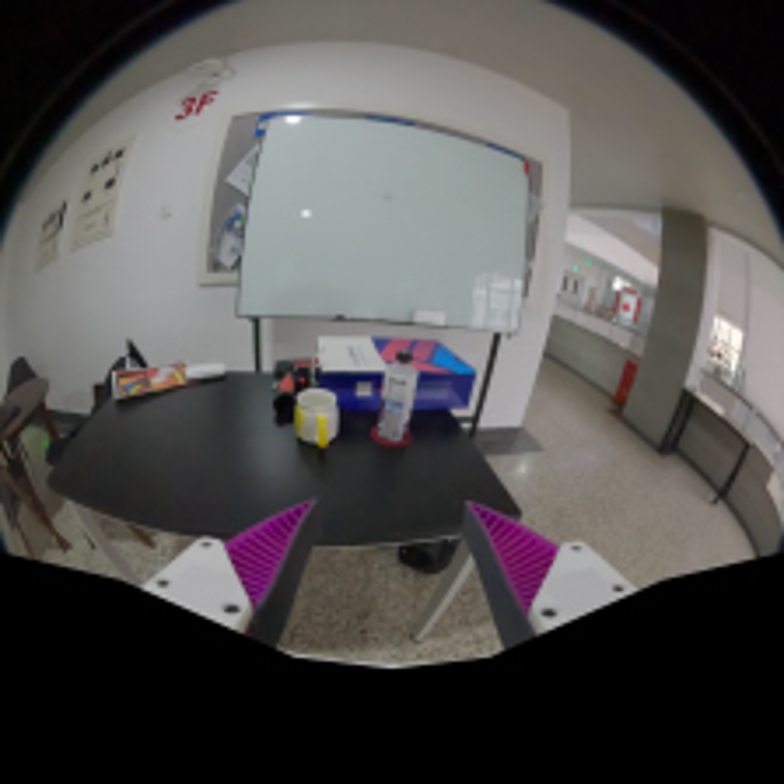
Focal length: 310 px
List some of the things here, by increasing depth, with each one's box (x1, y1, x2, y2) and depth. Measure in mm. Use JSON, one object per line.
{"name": "white and yellow mug", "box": [294, 388, 340, 448], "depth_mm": 563}
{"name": "clear plastic bottle", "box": [378, 354, 420, 441], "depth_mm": 580}
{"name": "white paper roll", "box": [186, 364, 224, 382], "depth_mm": 760}
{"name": "blue cardboard box", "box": [318, 336, 476, 410], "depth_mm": 767}
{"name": "black and red object", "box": [273, 360, 322, 424], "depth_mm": 767}
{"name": "whiteboard", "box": [238, 116, 528, 332], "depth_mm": 1030}
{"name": "red fire extinguisher box", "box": [616, 360, 637, 406], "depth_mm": 3121}

